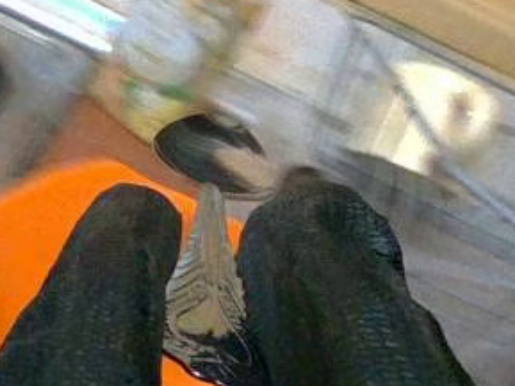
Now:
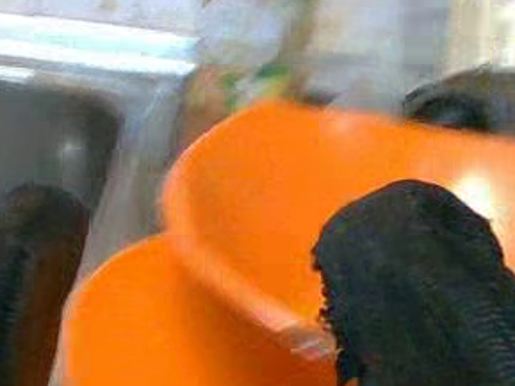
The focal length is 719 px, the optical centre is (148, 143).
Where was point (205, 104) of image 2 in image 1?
[103, 99]
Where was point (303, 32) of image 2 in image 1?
[224, 60]
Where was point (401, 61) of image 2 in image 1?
[321, 109]
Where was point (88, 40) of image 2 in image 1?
out of view
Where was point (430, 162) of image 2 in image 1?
hidden
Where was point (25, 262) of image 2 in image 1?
on the gripper
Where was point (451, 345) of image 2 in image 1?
on the gripper
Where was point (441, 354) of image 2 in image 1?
on the gripper
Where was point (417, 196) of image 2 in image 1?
on the gripper
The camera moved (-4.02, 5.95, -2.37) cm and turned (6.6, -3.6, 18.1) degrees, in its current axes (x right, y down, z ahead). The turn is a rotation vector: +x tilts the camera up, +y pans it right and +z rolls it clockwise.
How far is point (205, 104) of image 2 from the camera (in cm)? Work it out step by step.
Same point in image 1: (103, 99)
Lens distortion: small
With the camera's turn undone = (103, 99) rotated by (-6.6, 3.6, -18.1) degrees = (149, 190)
Disparity in y = 190 - 104 = 86 px
Pixels from centre = 190 - 143 = 47 px
Depth = (focal length · move down - pixels from centre · move ahead) / disparity = (719 · 5.95 - 47 · (-2.37)) / 86 = (4278.05 - (-111.39)) / 86 = 4389.44 / 86 = 51.0 cm
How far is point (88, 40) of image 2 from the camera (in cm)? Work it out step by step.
Same point in image 1: out of view, so can't triangulate
Depth by eye ≈ 60.2 cm
